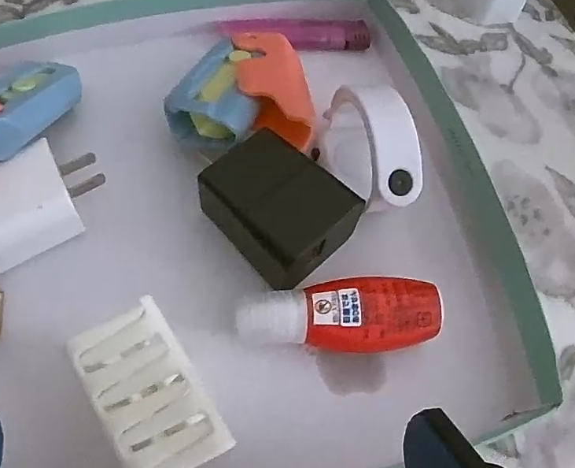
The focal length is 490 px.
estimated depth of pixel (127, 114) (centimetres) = 21.6
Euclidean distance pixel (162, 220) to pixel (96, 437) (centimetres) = 9.1
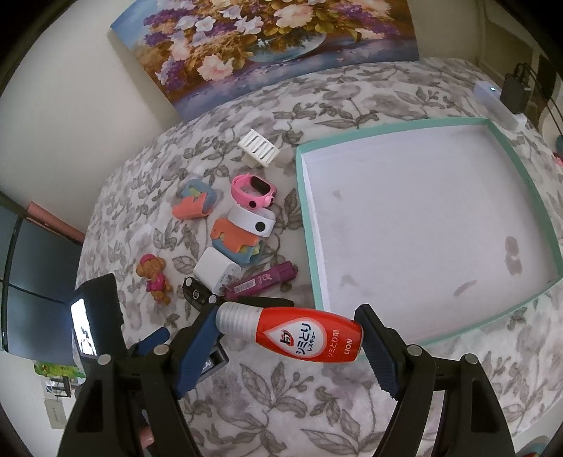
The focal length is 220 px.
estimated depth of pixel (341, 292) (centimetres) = 19.8
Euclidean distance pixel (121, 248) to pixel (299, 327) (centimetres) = 46.6
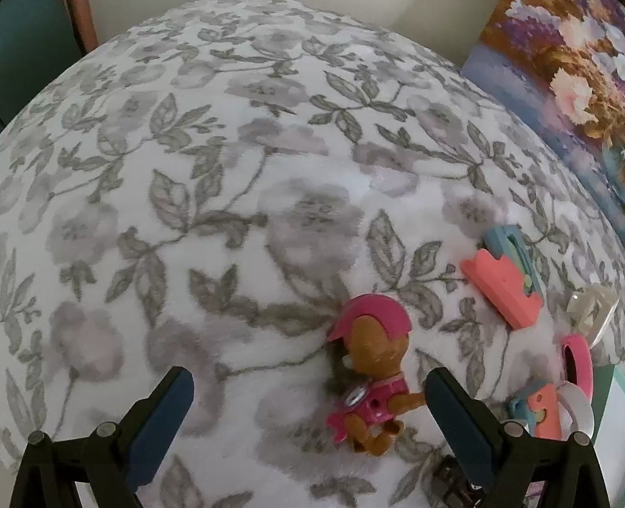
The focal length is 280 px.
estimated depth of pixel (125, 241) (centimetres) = 15.6
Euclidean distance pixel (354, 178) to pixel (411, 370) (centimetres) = 13.1
